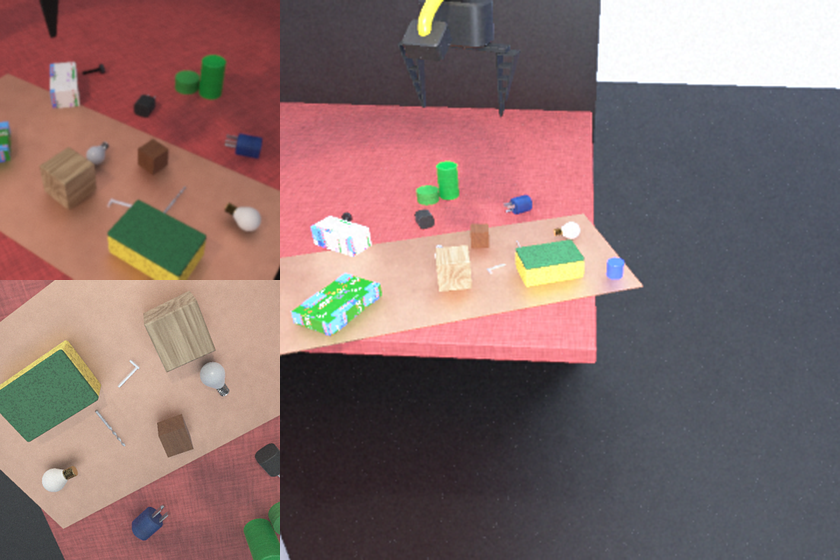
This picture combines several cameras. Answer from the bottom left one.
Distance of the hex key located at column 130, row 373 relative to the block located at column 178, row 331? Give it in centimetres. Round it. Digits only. 9
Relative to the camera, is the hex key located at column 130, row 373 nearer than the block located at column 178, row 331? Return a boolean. False
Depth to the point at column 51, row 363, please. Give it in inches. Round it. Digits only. 14
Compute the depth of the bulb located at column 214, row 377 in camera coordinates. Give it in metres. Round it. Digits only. 0.38
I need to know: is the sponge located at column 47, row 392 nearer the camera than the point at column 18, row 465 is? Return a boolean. True
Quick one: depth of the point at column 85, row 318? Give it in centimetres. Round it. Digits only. 38
